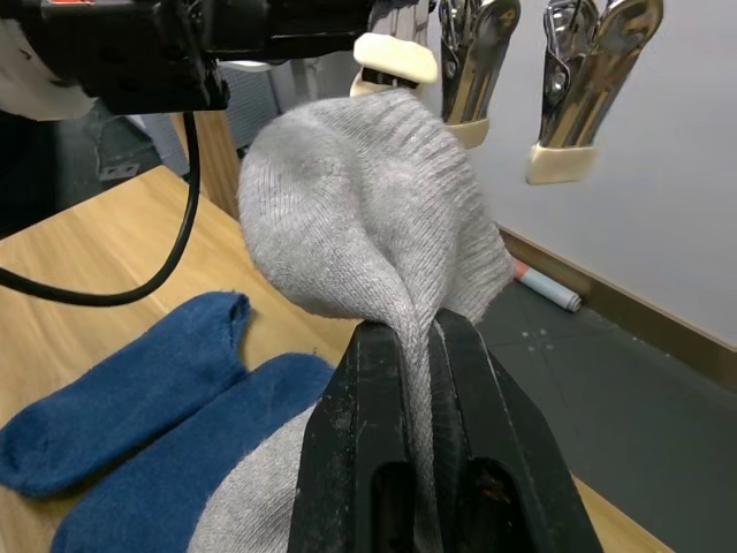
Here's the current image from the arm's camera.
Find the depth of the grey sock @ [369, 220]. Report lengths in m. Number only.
0.104
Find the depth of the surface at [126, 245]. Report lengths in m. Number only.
0.407
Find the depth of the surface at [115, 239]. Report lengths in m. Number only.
0.416
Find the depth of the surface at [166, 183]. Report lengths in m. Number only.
0.473
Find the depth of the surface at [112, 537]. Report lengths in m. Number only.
0.234
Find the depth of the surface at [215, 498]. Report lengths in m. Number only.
0.094
